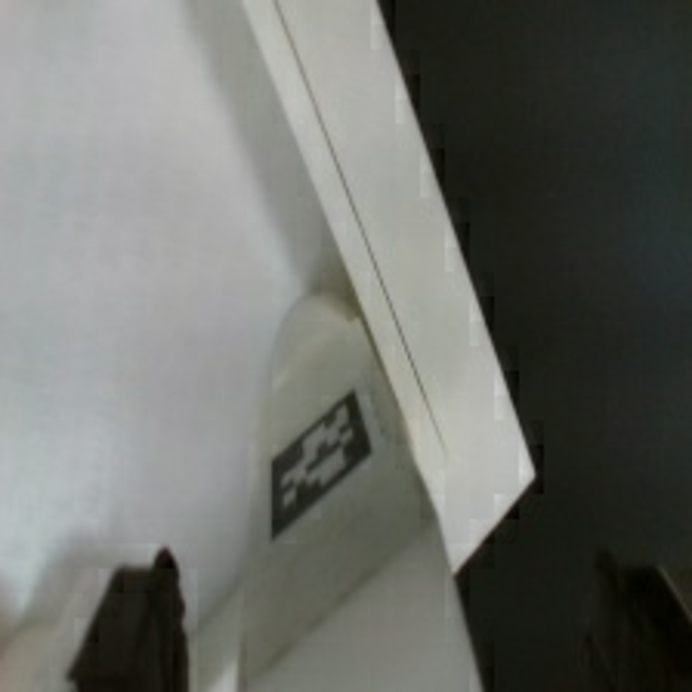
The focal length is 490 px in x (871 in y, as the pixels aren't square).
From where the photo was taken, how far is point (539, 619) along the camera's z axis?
0.192 metres

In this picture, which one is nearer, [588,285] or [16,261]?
[16,261]

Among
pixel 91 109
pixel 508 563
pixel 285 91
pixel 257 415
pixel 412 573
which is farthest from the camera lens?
pixel 508 563

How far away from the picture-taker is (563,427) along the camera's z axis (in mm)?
179

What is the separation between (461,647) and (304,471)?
0.123 ft

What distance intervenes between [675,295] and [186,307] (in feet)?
0.554

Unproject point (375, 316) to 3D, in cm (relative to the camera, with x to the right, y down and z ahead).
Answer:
(0.7, -0.4, 13.5)

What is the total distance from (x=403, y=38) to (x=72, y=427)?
12.6cm

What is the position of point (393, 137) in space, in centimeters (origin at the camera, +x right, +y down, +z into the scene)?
(1.1, -3.0, 12.8)

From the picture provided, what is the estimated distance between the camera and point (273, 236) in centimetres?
15.5

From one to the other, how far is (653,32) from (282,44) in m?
0.121

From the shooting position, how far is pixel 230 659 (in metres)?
0.155

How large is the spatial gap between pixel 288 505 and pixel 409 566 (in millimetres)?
30

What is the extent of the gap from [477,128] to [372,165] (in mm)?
47

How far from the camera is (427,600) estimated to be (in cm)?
7.2

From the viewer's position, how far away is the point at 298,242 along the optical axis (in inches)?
6.13

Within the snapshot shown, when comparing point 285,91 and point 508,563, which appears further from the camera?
point 508,563

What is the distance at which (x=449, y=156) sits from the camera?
0.517 ft

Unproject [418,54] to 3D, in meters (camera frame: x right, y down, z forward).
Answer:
(0.021, -0.050, 0.151)

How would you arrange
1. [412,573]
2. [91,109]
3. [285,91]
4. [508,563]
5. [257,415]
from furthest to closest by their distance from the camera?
[508,563]
[257,415]
[91,109]
[285,91]
[412,573]

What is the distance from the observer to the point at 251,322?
15.9 cm

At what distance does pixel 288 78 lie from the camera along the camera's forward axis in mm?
122

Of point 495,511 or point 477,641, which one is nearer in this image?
point 495,511
